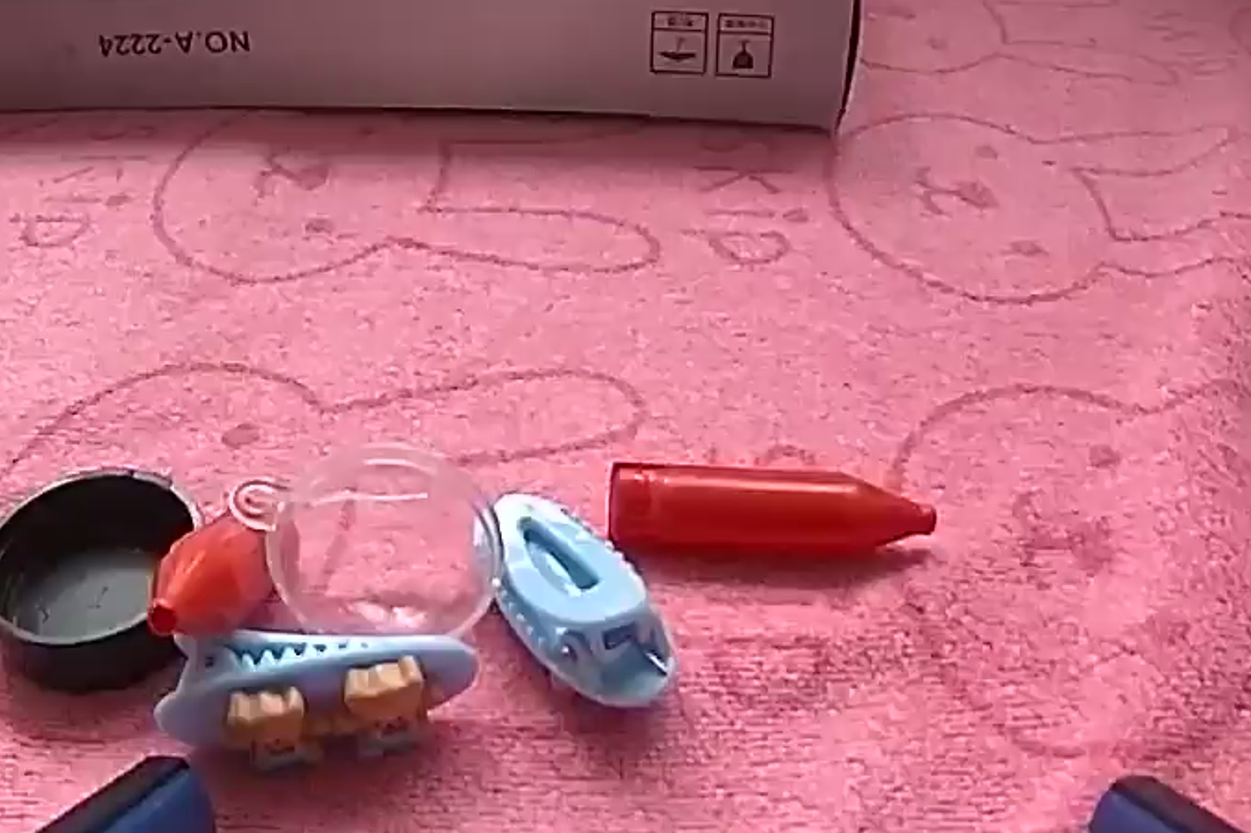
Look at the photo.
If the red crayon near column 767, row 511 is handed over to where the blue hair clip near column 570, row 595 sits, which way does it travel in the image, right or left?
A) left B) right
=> A
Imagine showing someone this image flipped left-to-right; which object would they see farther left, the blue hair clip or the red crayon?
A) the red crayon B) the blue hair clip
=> A
